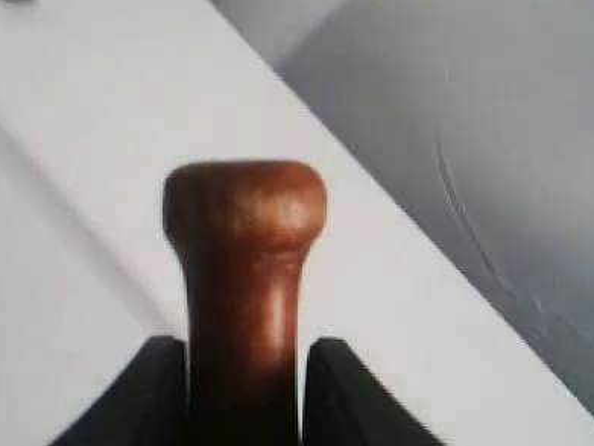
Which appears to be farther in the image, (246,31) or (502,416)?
(246,31)

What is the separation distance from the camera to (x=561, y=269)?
2.311 feet

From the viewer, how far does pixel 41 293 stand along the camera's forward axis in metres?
0.393

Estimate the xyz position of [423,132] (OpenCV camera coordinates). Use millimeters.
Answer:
(113, -82, 690)

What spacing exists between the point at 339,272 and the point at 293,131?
0.432ft

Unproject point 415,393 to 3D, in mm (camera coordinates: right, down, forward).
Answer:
(81, 118, 525)

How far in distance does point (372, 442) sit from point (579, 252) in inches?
25.58

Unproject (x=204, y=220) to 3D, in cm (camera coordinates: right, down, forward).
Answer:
(-1.3, 0.0, 10.4)

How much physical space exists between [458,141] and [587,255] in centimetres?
15.0

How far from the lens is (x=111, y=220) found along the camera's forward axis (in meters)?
0.450

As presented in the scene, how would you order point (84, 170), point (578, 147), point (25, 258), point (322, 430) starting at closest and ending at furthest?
1. point (322, 430)
2. point (25, 258)
3. point (84, 170)
4. point (578, 147)

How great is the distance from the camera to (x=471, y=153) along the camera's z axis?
68.2cm

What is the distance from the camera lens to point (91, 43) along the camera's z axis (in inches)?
20.89

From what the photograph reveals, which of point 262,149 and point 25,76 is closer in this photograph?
point 25,76

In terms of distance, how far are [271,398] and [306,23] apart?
583 mm

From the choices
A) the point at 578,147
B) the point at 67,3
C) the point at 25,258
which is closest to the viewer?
the point at 25,258

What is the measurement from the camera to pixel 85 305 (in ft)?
1.330

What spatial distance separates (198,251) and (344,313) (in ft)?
1.399

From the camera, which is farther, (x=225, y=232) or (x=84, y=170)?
(x=84, y=170)

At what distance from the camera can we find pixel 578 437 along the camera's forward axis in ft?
1.992

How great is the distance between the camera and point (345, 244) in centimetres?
56.7

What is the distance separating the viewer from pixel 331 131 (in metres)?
0.729
